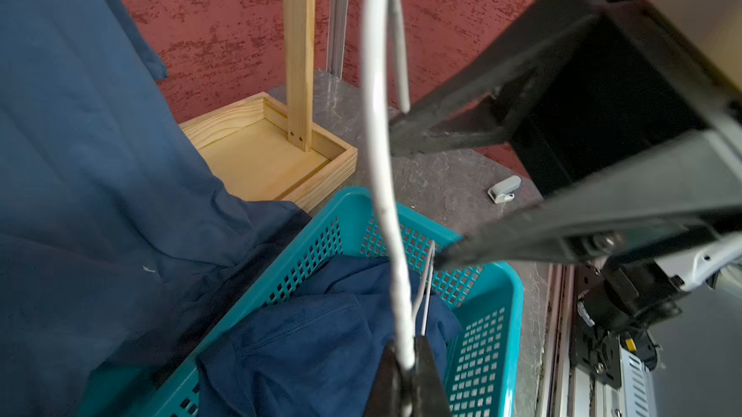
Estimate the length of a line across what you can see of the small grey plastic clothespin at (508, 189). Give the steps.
Real size ~ 7.1 cm
Endpoints: (491, 199), (521, 182)
Size in pixels = sqrt((521 - 491)**2 + (199 - 182)**2) = 34 px
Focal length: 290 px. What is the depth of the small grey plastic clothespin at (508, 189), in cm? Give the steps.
Depth = focal length * real size / size in pixels = 290 * 7.1 / 34 = 60.6 cm
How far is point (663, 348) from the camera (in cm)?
47.5
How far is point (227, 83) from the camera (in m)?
0.574
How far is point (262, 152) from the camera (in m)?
0.536
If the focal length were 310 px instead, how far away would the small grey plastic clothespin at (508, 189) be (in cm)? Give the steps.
Depth = focal length * real size / size in pixels = 310 * 7.1 / 34 = 64.7 cm
